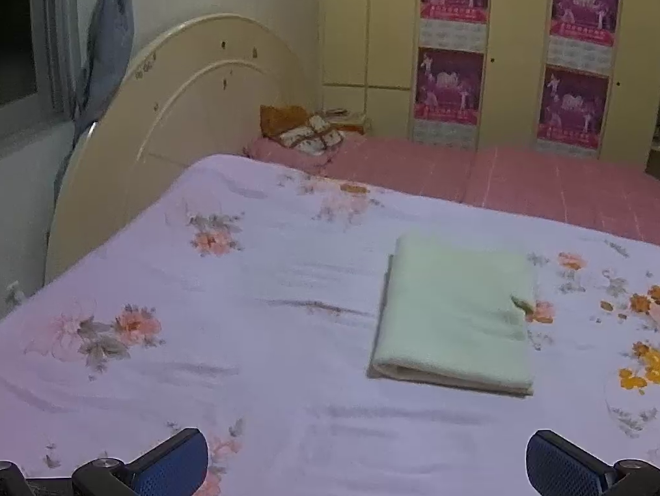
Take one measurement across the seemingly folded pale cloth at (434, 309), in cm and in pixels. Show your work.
Real span: about 19.6 cm
Edge pixels: (380, 302), (526, 322)
Span in pixels = sqrt((526 - 380)^2 + (322 - 302)^2) = 147 px
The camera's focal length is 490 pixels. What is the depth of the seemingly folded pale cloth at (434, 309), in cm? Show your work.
Depth = focal length * real span / span in pixels = 490 * 19.6 / 147 = 65.3 cm
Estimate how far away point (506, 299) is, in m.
0.666
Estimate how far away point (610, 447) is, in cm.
44.8
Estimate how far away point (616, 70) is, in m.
2.211
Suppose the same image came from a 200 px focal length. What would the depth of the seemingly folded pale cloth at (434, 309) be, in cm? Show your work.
Depth = focal length * real span / span in pixels = 200 * 19.6 / 147 = 26.7 cm
